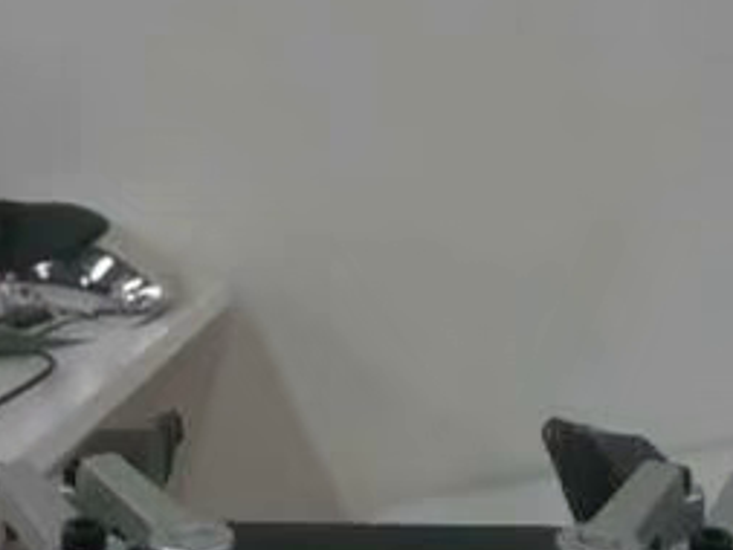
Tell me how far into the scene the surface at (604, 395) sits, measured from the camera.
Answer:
~75.6 cm
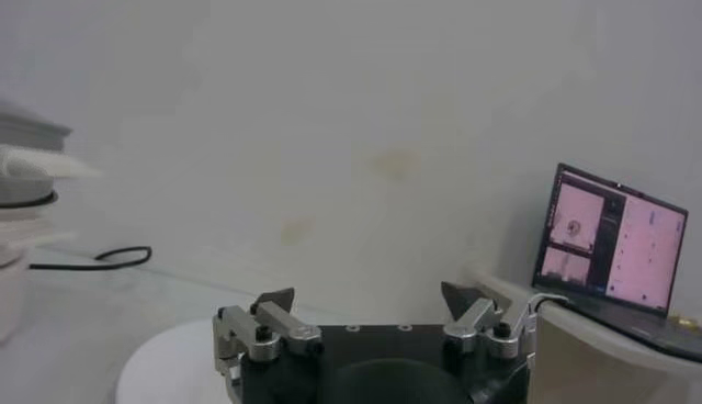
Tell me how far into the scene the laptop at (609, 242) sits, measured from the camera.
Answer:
~75.8 cm
